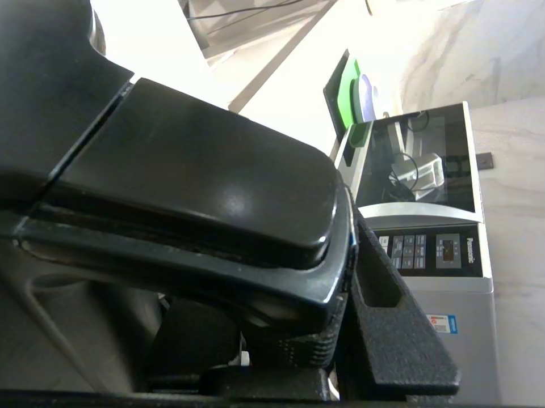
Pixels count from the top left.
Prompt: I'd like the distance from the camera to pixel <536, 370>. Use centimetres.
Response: 67.7 cm

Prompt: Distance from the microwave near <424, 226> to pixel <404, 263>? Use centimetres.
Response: 7.2 cm

